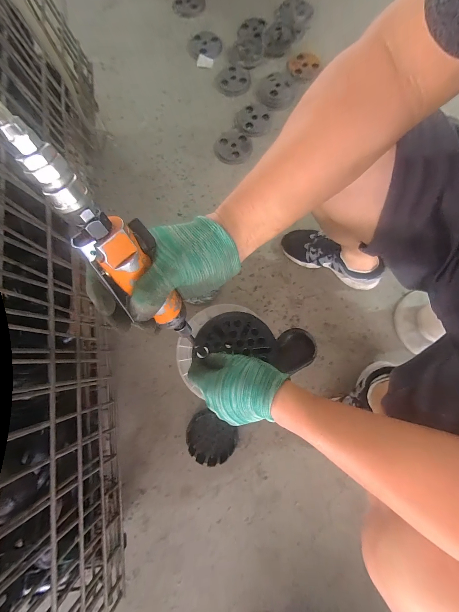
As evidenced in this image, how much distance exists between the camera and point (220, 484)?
0.635 metres

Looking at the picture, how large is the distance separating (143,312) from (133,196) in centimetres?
71.9

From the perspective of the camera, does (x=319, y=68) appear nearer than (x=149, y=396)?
No

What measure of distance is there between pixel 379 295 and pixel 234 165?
61.2 cm

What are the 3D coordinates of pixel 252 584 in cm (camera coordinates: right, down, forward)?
(5.6, 66.5, 57.0)

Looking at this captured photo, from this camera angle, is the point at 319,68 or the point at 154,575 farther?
the point at 319,68

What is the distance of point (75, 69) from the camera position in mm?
615

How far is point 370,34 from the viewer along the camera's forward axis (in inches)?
8.90

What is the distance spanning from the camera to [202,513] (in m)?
0.618

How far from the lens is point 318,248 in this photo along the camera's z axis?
26.71 inches

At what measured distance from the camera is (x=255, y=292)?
0.734m

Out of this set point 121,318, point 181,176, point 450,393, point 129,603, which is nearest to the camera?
point 121,318

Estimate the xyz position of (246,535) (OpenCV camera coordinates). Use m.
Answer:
(0.044, 0.574, 0.599)

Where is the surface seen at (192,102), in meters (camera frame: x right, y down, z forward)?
(-0.129, -0.713, 0.878)

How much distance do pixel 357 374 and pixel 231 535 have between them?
1.719 feet

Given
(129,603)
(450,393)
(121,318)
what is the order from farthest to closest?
(129,603)
(450,393)
(121,318)

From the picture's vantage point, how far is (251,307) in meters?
0.724

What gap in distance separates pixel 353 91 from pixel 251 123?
2.384ft

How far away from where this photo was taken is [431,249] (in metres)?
0.365

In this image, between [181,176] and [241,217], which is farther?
[181,176]

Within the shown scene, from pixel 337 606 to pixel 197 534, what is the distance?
35.8 cm

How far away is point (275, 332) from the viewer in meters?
0.704

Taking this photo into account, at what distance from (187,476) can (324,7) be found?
63.51 inches
